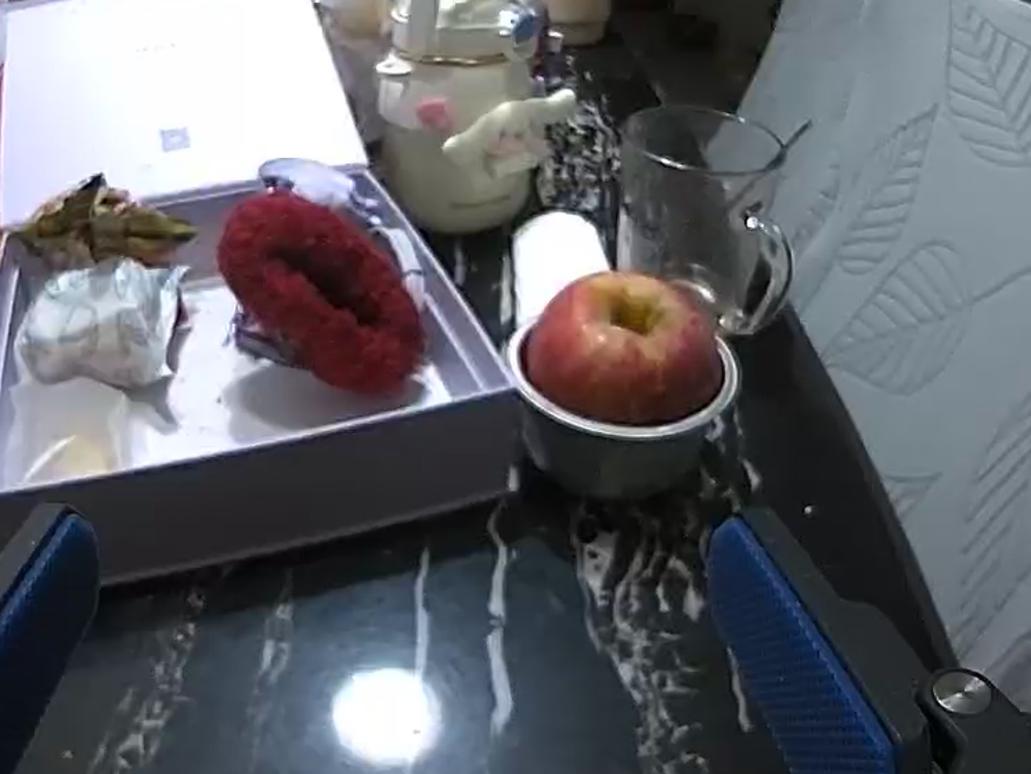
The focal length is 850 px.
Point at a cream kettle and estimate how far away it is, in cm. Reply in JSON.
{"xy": [465, 104], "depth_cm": 49.1}
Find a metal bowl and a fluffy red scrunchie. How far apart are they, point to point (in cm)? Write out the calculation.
Metal bowl: at (615, 454), depth ≈ 31.9 cm
Fluffy red scrunchie: at (320, 291), depth ≈ 38.6 cm
Gap in the image plane ≈ 13.5 cm
Depth gap = 38.6 - 31.9 = 6.7 cm
Total distance = √(gap in the image plane² + depth gap²) = √(13.5² + 6.7²) = 15.1 cm
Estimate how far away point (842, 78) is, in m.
0.816
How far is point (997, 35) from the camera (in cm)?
44.4
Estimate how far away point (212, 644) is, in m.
0.292
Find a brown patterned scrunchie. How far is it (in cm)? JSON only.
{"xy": [105, 222], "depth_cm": 41.0}
